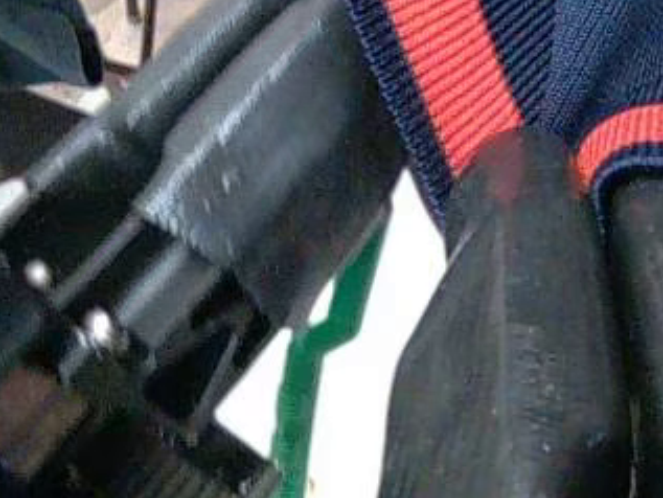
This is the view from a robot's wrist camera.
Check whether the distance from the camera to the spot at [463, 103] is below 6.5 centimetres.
No.
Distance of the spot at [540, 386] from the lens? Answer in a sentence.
The spot at [540, 386] sits about 5.5 centimetres away.
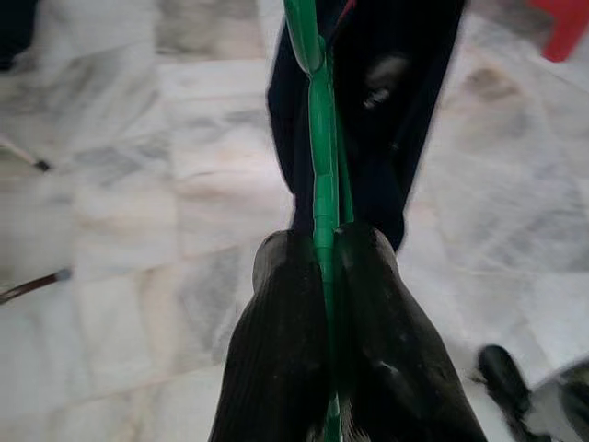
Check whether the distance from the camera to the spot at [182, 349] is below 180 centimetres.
Yes.
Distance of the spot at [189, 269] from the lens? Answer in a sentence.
The spot at [189, 269] sits about 85.9 centimetres away.
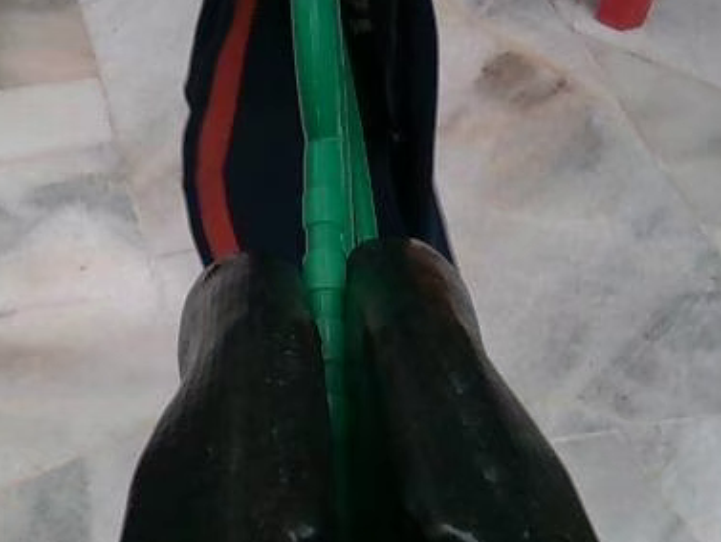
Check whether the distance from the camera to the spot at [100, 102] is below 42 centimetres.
No.
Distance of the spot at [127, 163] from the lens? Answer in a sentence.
The spot at [127, 163] sits about 97.1 centimetres away.
